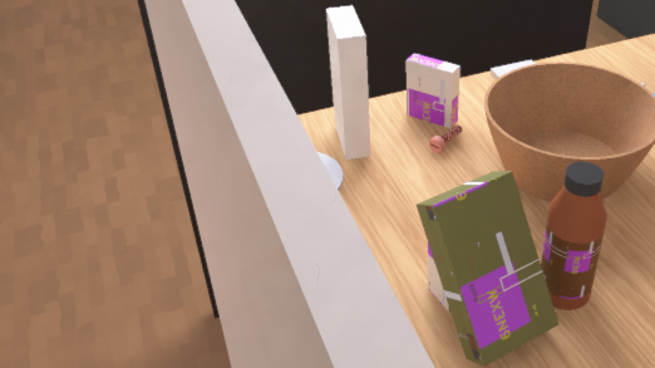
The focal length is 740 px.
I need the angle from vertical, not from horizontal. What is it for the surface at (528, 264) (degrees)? 34
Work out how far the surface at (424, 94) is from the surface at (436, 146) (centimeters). 7.1
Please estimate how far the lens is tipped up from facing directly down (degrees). 51
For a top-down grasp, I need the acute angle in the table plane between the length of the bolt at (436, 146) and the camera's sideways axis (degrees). 45
